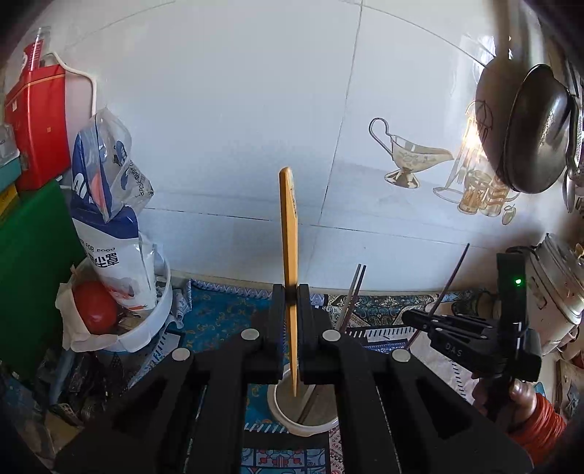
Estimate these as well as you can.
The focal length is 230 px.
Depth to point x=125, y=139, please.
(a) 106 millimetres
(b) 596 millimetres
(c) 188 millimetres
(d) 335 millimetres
(c)

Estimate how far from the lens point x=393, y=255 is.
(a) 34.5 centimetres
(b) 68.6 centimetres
(a)

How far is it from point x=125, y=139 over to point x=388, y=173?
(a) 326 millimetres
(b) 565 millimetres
(a)

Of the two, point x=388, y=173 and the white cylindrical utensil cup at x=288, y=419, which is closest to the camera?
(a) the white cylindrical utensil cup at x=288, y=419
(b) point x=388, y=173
(a)

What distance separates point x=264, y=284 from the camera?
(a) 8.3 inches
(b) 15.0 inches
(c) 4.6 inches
(b)

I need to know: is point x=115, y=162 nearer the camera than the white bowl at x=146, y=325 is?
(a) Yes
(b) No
(a)

